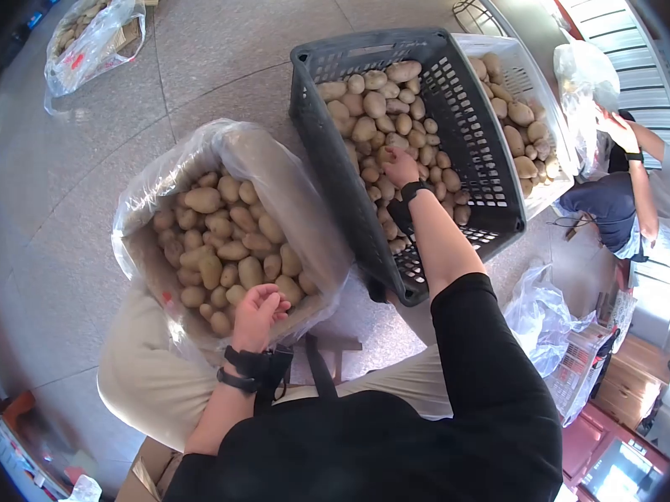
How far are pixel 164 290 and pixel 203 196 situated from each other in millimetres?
210

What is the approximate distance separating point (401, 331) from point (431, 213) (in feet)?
1.642

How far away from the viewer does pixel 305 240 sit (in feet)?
1.526

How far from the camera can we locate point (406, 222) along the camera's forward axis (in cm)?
42.5

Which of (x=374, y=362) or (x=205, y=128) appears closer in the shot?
(x=205, y=128)

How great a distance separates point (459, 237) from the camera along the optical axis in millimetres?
313

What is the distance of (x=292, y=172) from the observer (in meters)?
0.504

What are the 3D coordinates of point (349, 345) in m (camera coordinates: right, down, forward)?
(0.041, 0.265, 0.690)

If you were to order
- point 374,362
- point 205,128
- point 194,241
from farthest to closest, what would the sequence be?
point 374,362 → point 194,241 → point 205,128

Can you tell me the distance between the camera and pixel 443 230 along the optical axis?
33.1 centimetres

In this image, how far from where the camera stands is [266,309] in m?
0.360

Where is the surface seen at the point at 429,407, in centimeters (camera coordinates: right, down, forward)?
(14.2, 23.4, 31.8)

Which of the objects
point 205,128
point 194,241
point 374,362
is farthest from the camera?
point 374,362

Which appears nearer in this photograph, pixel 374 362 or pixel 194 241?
pixel 194 241

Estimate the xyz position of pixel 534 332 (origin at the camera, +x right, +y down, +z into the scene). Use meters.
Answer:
(0.750, 0.301, 0.717)

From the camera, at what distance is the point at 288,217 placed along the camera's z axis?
456 mm

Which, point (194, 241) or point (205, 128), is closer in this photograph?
point (205, 128)

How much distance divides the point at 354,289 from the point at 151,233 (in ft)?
1.744

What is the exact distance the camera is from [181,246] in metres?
0.497

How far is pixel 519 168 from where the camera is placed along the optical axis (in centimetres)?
49.6

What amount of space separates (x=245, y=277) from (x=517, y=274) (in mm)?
927

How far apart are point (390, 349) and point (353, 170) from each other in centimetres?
60.2

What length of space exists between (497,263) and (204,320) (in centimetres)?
91.0
